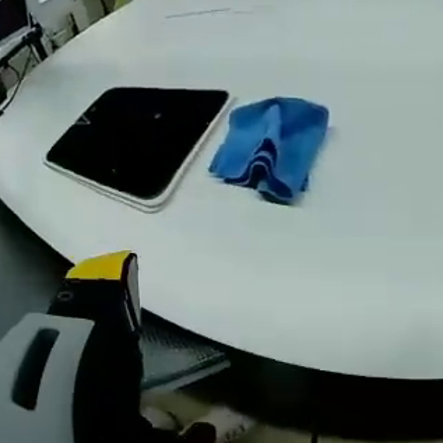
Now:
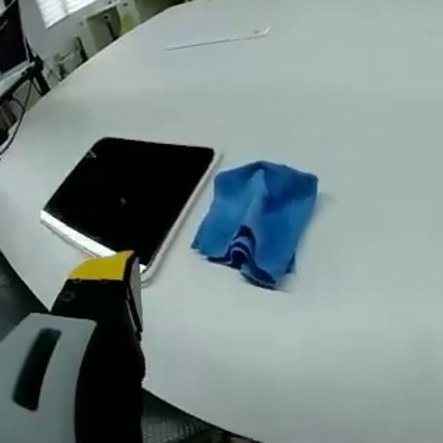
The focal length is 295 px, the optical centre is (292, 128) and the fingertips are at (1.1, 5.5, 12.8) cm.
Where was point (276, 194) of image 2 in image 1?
[290, 125]
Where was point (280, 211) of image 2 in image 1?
[293, 139]
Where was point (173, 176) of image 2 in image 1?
[185, 118]
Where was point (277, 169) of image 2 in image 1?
[292, 104]
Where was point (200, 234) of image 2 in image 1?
[217, 158]
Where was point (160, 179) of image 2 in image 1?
[171, 121]
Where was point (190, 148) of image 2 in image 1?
[204, 92]
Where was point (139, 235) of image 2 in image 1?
[149, 171]
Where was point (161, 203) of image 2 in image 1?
[172, 141]
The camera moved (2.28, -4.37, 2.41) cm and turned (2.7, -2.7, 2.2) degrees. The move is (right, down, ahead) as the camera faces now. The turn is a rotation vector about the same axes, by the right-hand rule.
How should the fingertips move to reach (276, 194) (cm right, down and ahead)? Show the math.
In image 1: (290, 125)
Lens distortion: small
With the camera's turn undone = (290, 125) rotated by (-2.7, 2.7, -2.2) degrees = (304, 139)
Parallax in y = 139 − 194 = -55 px
Pixels from centre = 139 − 128 = 11 px
Depth = (focal length × move down − pixels from centre × move ahead) ÷ parallax = (295 × (-4.37) − 11 × 2.41) ÷ (-55) = (-1289.15 − 26.51) ÷ (-55) = -1315.66 ÷ (-55) = 23.9 cm
Right of the camera = (x − centre x) × depth ÷ focal length = (276 − 292) × 23.9 ÷ 295 = -1.3 cm
Down from the camera = (y − centre y) × depth ÷ focal length = (194 − 128) × 23.9 ÷ 295 = 5.3 cm
From the fingertips = (right, down, depth) − fingertips = (-1.3, 5.3, 23.9) − (1.1, 5.5, 12.8) = (-2.4, -0.2, 11.1) cm
Between the fingers? no
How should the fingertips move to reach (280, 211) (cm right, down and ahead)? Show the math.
In image 1: (293, 139)
Lens distortion: small
With the camera's turn undone = (293, 139) rotated by (-2.7, 2.7, -2.2) degrees = (308, 153)
Parallax in y = 153 − 211 = -58 px
Pixels from centre = 153 − 128 = 25 px
Depth = (focal length × move down − pixels from centre × move ahead) ÷ parallax = (295 × (-4.37) − 25 × 2.41) ÷ (-58) = (-1289.15 − 60.25) ÷ (-58) = -1349.4 ÷ (-58) = 23.3 cm
Right of the camera ≈ -1.0 cm
Down from the camera ≈ 6.8 cm
From the fingertips = (right, down, depth) − fingertips = (-1.0, 6.8, 23.3) − (1.1, 5.5, 12.8) = (-2.1, 1.3, 10.5) cm
Between the fingers? no
